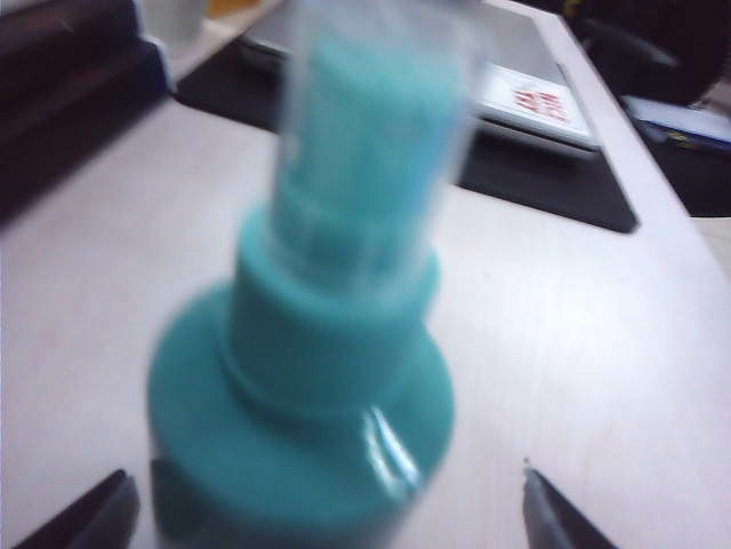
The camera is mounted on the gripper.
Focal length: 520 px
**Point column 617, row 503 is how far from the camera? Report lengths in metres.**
~0.157 m.

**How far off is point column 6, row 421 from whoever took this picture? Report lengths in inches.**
~5.1 in.

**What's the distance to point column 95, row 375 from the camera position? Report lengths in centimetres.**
~14.5 cm.

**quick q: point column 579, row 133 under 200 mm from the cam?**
No.

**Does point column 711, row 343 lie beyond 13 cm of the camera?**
Yes.

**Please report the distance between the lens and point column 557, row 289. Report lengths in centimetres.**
~23.3 cm.

